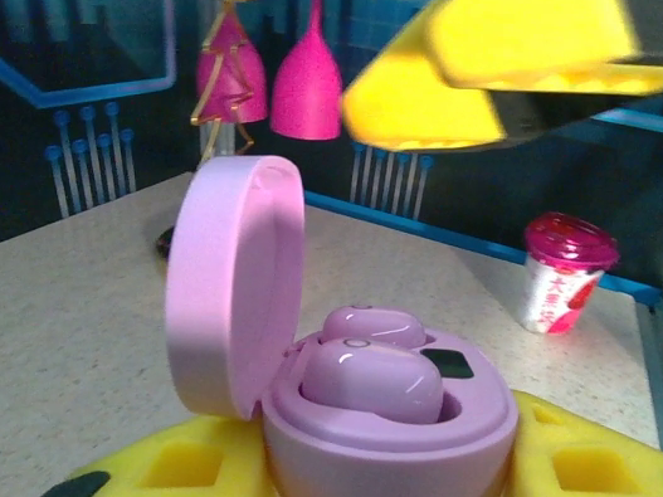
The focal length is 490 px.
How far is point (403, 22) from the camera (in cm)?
67.0
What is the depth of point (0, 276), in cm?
49.7
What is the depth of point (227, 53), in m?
0.521
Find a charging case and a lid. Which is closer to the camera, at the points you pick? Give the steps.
Charging case: at (366, 478), depth ≈ 5.9 cm
Lid: at (263, 220), depth ≈ 8.5 cm
Comparison: 5.9 < 8.5
Closer to the camera: charging case
